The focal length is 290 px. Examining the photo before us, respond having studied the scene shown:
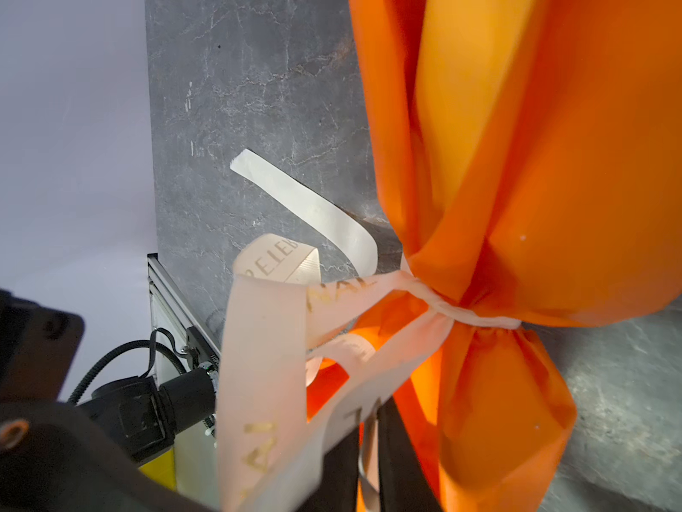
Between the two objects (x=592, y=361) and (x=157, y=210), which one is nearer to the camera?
(x=592, y=361)

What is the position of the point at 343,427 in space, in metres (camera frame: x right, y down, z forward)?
(0.001, 0.042, 0.077)

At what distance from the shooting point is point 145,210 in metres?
0.572

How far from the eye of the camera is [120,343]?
2.139ft

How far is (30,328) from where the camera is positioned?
0.098 m

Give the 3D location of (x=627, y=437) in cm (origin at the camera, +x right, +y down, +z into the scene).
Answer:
(12.0, 7.1, 11.1)

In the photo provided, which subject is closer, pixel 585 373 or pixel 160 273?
pixel 585 373

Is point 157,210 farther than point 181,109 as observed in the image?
Yes

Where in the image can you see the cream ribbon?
[263, 355]

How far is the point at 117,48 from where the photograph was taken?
45.2cm

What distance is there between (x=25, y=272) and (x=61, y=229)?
81 mm

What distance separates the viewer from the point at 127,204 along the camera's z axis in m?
0.550

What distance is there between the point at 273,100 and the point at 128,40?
37.8cm

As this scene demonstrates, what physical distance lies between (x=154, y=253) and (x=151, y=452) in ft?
1.243

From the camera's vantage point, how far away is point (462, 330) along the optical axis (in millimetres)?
100

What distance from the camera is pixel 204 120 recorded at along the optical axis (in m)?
0.344

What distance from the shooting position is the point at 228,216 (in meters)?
0.338

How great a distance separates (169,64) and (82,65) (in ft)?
0.503
